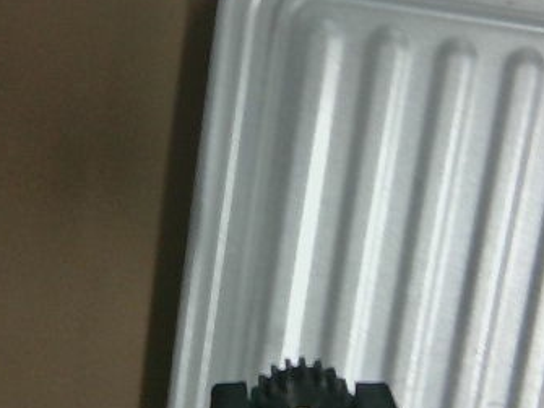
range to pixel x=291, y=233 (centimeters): 22.7
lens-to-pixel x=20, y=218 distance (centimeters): 22.3
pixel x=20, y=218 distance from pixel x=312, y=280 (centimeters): 8.9
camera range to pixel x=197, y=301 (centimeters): 22.5
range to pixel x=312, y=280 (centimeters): 23.0
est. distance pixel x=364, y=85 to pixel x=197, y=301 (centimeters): 8.0
